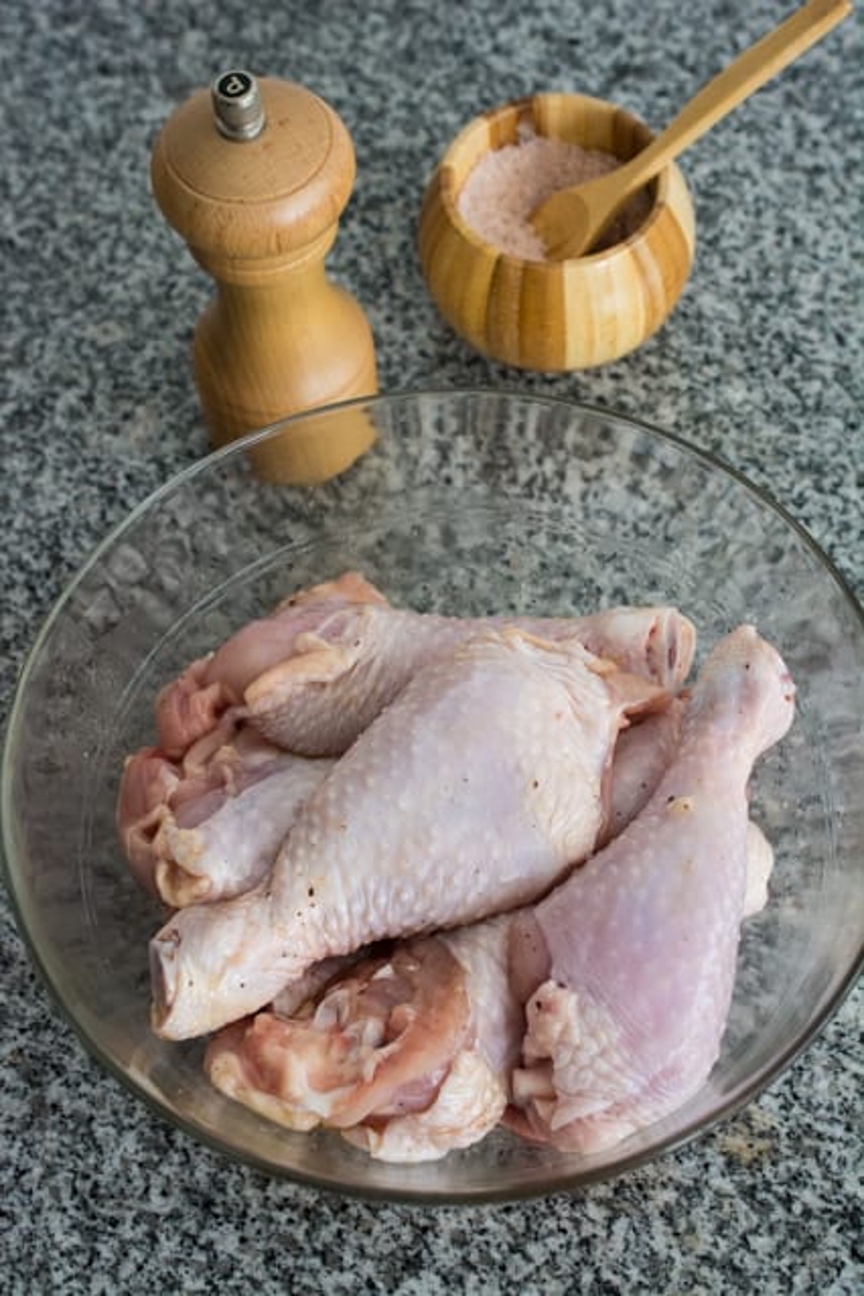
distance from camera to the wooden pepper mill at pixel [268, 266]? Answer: Somewhere near 743 millimeters.
